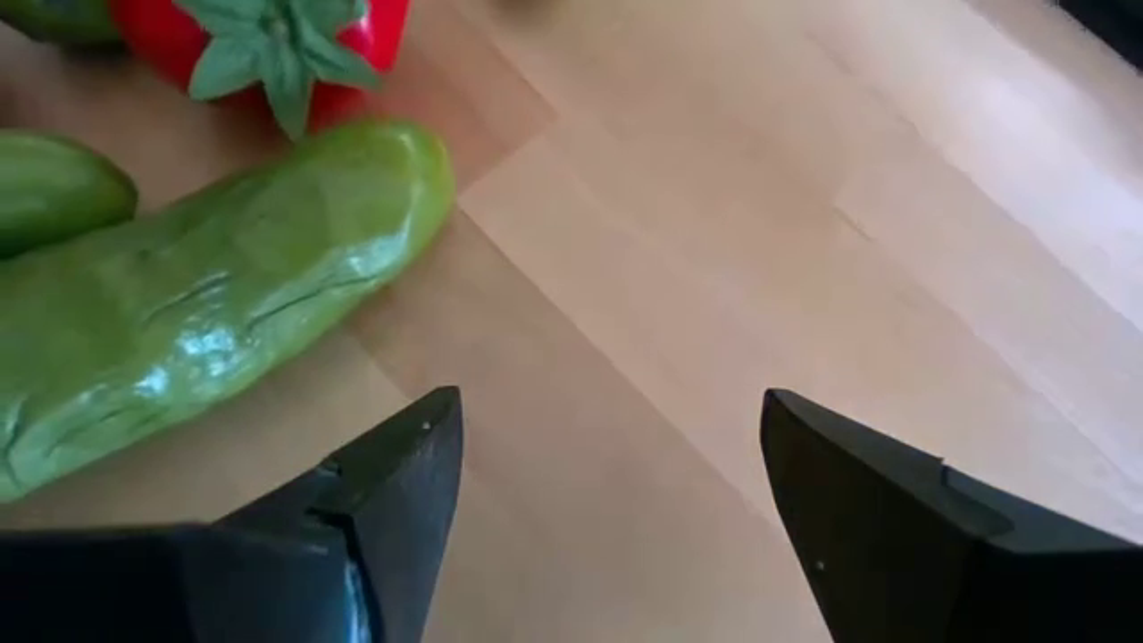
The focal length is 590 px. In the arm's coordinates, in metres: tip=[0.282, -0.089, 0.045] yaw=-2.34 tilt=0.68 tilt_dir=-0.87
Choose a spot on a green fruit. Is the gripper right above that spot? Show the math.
Green fruit: pixel (165, 306)
Where the gripper would land: (594, 451)
Gap right in the image ≈ -0.095 m
Gap up in the image ≈ 0.025 m
Image right, in the arm's axes = (cos(yaw), sin(yaw)) = (cos(-2.34), sin(-2.34)) = (-0.696, -0.718)
Image up, in the arm's axes = (-sin(yaw), cos(yaw)) = (0.718, -0.696)
Move = gap right × image right + gap up × image up = -0.095 × (-0.696, -0.718) + 0.025 × (0.718, -0.696) = (0.084, 0.051) m
Goal = tip + move = (0.282, -0.089) + (0.084, 0.051) = (0.366, -0.038) m
Distance to move = √(0.084² + 0.051²) = 0.098 m
Lined up (within 0.02 m)? 0.098 ≥ 0.02, so no
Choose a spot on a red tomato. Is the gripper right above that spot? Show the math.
Red tomato: pixel (165, 36)
Where the gripper would land: (594, 451)
Gap right in the image ≈ -0.104 m
Gap up in the image ≈ 0.089 m
Image right, in the arm's axes = (cos(yaw), sin(yaw)) = (cos(-2.34), sin(-2.34)) = (-0.696, -0.718)
Image up, in the arm's axes = (-sin(yaw), cos(yaw)) = (0.718, -0.696)
Move = gap right × image right + gap up × image up = -0.104 × (-0.696, -0.718) + 0.089 × (0.718, -0.696) = (0.136, 0.013) m
Goal = tip + move = (0.282, -0.089) + (0.136, 0.013) = (0.418, -0.076) m
Distance to move = √(0.136² + 0.013²) = 0.137 m
Lined up (within 0.02 m)? 0.137 ≥ 0.02, so no
